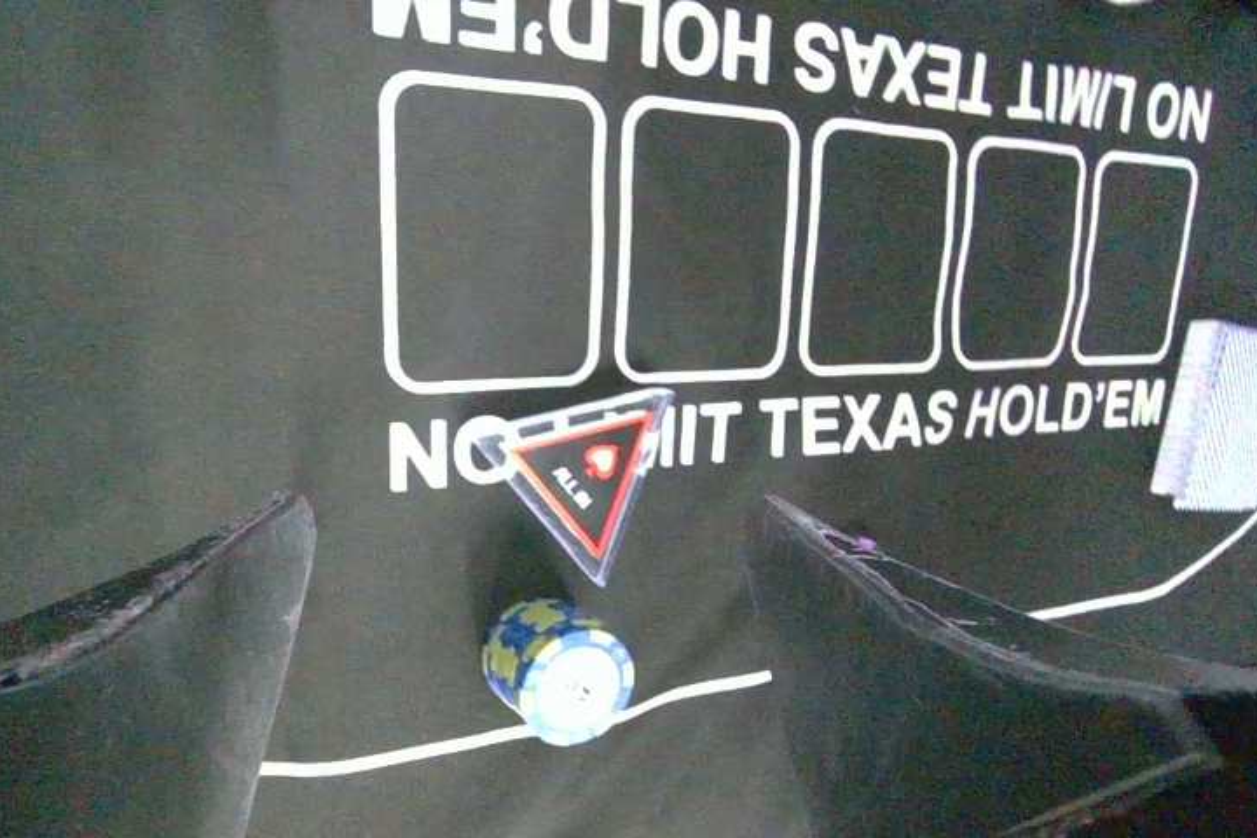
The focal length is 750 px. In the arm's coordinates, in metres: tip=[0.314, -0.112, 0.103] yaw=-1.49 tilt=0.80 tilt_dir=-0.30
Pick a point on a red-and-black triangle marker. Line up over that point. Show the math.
Red-and-black triangle marker: pixel (587, 475)
Where the gripper would land: (416, 434)
Gap right in the picture ≈ 0.055 m
Gap up in the picture ≈ -0.015 m
Picture right, in the arm's axes = (cos(yaw), sin(yaw)) = (cos(-1.49), sin(-1.49)) = (0.081, -0.997)
Picture up, in the arm's axes = (-sin(yaw), cos(yaw)) = (0.997, 0.081)
Move = gap right · picture right + gap up · picture up = 0.055 · (0.081, -0.997) + (-0.015) · (0.997, 0.081) = (-0.010, -0.056) m
Goal = tip + move = (0.314, -0.112) + (-0.010, -0.056) = (0.304, -0.168) m
Length of the move = √((-0.010)² + (-0.056)²) = 0.057 m
Lined up already (within 0.02 m)? 0.057 ≥ 0.02, so no
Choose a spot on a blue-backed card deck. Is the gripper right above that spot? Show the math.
Blue-backed card deck: pixel (1219, 416)
Where the gripper would land: (416, 434)
Gap right in the picture ≈ 0.402 m
Gap up in the picture ≈ -0.015 m, ignoring height (the point only appears above the landing spot because of the viewpoint)
Picture right, in the arm's axes = (cos(yaw), sin(yaw)) = (cos(-1.49), sin(-1.49)) = (0.081, -0.997)
Picture up, in the arm's axes = (-sin(yaw), cos(yaw)) = (0.997, 0.081)
Move = gap right · picture right + gap up · picture up = 0.402 · (0.081, -0.997) + (-0.015) · (0.997, 0.081) = (0.018, -0.402) m
Goal = tip + move = (0.314, -0.112) + (0.018, -0.402) = (0.332, -0.514) m
Length of the move = √(0.018² + (-0.402)²) = 0.402 m
Lined up (within 0.02 m)? 0.402 ≥ 0.02, so no
